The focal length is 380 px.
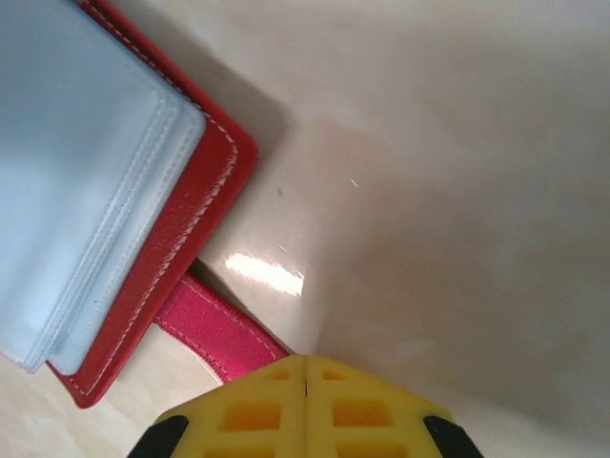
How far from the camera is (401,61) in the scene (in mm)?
73

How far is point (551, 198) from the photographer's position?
0.071 m

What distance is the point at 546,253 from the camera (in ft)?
0.240

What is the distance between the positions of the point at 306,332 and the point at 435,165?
0.166ft

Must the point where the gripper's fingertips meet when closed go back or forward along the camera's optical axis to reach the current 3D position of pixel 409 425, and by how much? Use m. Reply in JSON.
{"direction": "back", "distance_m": 0.032}

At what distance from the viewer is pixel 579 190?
6.9cm

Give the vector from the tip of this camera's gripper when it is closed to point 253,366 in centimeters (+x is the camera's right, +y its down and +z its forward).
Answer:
(-1.5, 0.0, 0.7)

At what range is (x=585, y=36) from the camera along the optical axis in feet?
0.207

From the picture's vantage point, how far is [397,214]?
0.264ft

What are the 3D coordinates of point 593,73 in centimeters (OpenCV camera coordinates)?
(5.0, -2.7, 6.4)

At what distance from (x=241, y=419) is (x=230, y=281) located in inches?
1.42

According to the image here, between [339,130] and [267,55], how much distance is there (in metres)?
0.023

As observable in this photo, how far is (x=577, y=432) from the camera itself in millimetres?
80

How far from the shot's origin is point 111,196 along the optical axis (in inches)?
3.35

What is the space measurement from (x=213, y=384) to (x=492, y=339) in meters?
0.077

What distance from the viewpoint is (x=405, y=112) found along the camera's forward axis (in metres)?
0.075

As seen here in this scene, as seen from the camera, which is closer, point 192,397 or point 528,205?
point 528,205

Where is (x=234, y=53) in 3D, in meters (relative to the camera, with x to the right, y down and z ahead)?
(-0.016, -0.040, 0.083)

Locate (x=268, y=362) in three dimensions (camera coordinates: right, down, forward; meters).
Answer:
(-0.010, 0.034, 0.099)

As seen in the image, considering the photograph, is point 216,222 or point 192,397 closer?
point 216,222

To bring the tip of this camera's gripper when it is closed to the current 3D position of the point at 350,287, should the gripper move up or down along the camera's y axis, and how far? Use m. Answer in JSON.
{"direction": "up", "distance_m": 0.022}

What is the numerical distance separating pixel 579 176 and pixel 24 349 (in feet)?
0.465

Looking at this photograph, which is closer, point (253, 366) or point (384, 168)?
point (384, 168)

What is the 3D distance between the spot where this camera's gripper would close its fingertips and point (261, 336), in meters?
0.015

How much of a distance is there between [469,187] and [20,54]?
3.90 inches
